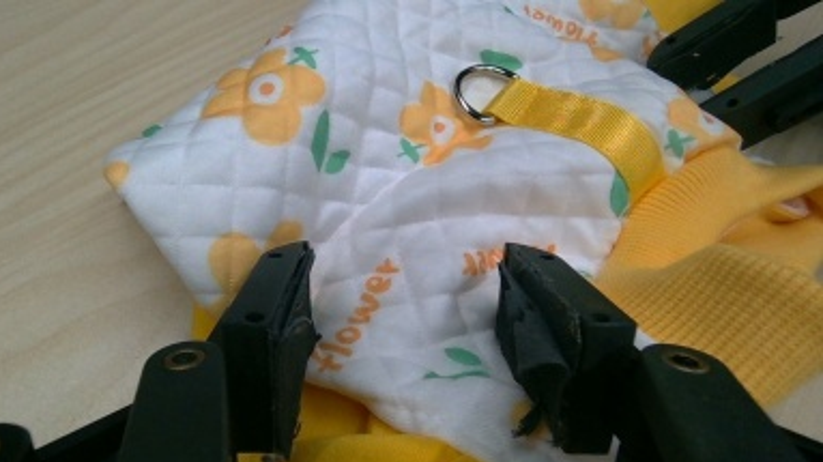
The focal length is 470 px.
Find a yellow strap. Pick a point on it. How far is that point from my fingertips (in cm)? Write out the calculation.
Where the fingertips would meet: at (407, 289), depth ≈ 11.4 cm
Yellow strap: at (574, 114), depth ≈ 11.5 cm
Ahead = object depth − fingertip depth = 11.5 − 11.4 = 0.1 cm
Right of the fingertips ≈ 4.2 cm
Down from the fingertips ≈ -4.3 cm
Distance = √(ahead² + right² + down²) = √(0.1² + 4.2² + (-4.3)²) = 6.0 cm
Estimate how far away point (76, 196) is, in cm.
13.6
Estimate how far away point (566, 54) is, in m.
0.147
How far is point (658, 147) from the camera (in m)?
0.112
